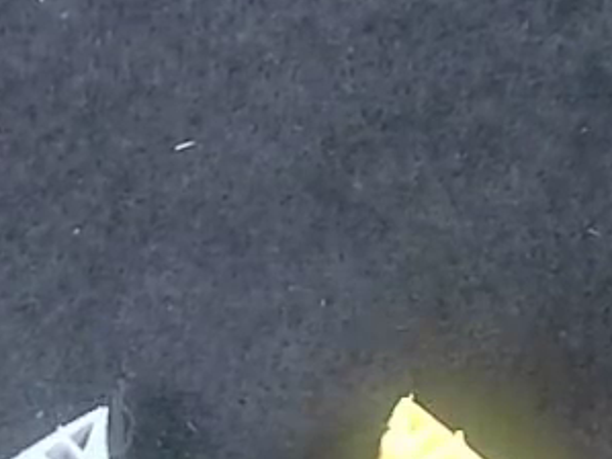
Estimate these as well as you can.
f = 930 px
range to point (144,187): 13.1 centimetres
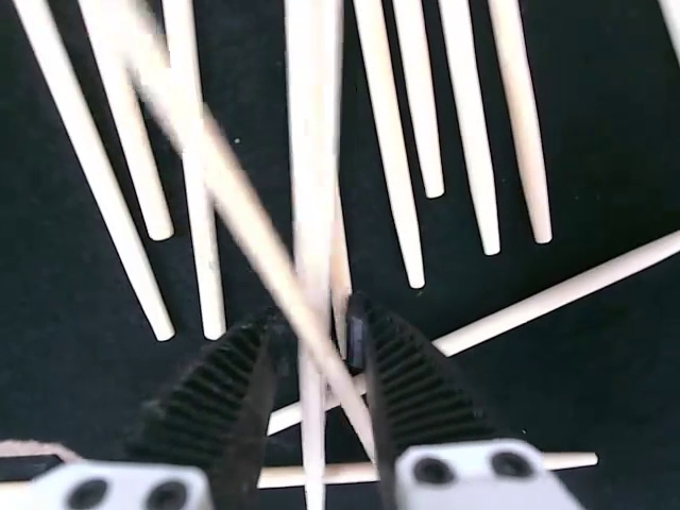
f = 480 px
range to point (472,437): 8.6 centimetres
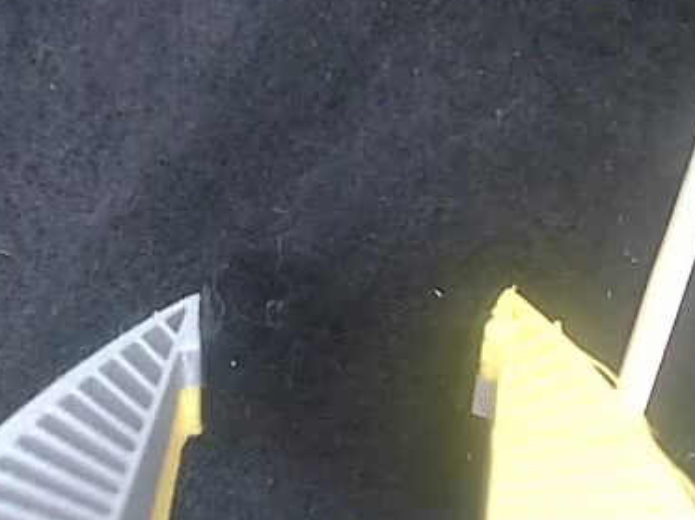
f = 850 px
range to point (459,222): 14.3 centimetres
